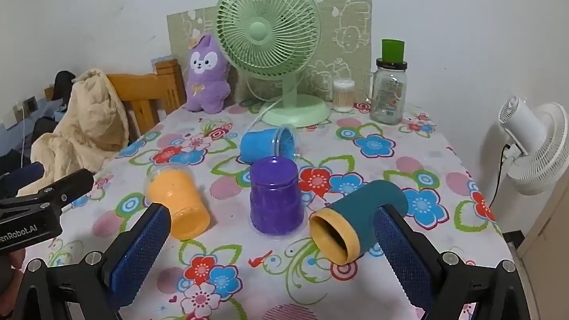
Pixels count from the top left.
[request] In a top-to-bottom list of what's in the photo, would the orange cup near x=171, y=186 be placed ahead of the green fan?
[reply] no
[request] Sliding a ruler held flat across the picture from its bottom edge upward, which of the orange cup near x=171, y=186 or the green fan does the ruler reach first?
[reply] the orange cup
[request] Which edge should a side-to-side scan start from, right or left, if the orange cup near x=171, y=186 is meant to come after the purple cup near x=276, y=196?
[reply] right
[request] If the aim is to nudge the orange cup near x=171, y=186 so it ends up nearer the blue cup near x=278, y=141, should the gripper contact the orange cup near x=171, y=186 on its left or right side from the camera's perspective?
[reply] left
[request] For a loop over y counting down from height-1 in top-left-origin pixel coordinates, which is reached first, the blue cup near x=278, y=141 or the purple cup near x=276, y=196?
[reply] the purple cup
